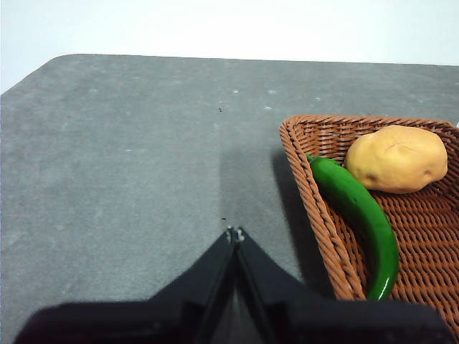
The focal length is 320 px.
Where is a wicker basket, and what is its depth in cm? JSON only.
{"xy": [423, 216], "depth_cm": 30.1}
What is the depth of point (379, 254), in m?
0.24
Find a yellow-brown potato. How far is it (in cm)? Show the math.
Pixel: (397, 159)
Opposite edges: (396, 125), (396, 193)
Apparent size = 193 − 125 = 68 px
Actual size ≈ 6.5 cm
Distance = focal length × actual size / apparent size = 320 × 6.5 / 68 = 30.6 cm
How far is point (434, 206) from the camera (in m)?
0.31
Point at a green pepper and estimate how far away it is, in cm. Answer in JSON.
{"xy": [343, 191], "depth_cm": 28.5}
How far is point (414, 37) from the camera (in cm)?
73.7
